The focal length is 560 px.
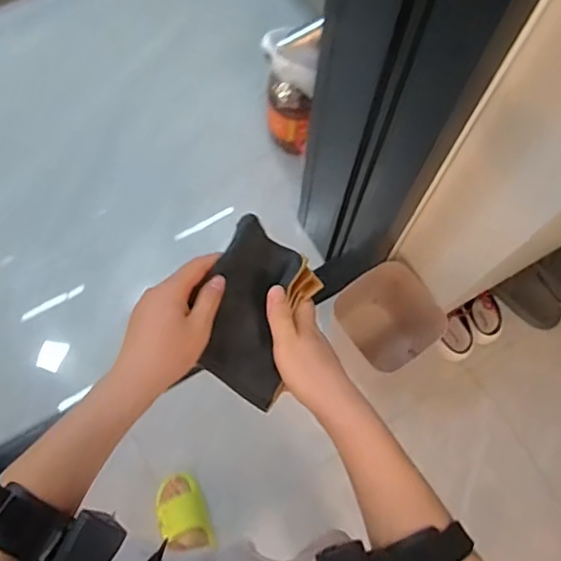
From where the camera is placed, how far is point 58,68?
170.3cm

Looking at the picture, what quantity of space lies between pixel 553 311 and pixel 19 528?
1449 millimetres

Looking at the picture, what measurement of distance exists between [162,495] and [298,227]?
2.424ft

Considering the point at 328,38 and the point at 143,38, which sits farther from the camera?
the point at 143,38

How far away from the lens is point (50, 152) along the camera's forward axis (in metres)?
1.684

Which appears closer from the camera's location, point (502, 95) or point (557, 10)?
point (557, 10)

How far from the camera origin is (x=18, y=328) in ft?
5.198

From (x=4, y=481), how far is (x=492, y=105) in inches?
27.95

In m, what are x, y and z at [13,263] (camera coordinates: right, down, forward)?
(-0.776, -0.051, 1.628)

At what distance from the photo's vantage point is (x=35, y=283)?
163.3 cm

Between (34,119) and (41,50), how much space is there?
0.740 feet

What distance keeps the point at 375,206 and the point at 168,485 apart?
80.1 cm

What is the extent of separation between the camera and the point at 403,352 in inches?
57.35

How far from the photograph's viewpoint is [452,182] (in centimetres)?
95.8

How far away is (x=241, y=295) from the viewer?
53.2 cm

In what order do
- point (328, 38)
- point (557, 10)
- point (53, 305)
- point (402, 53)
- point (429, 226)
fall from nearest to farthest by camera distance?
1. point (557, 10)
2. point (402, 53)
3. point (328, 38)
4. point (429, 226)
5. point (53, 305)

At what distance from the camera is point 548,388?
1.510m

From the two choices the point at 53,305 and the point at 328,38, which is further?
the point at 53,305

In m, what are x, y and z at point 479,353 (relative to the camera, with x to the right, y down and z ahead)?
(0.527, 0.191, 1.514)

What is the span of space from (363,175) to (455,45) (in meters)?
0.417

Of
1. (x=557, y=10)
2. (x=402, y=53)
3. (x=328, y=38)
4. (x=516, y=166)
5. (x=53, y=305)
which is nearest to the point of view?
(x=557, y=10)

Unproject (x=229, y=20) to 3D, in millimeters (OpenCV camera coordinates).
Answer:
(-155, -794, 1674)

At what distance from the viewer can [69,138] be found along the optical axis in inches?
65.99
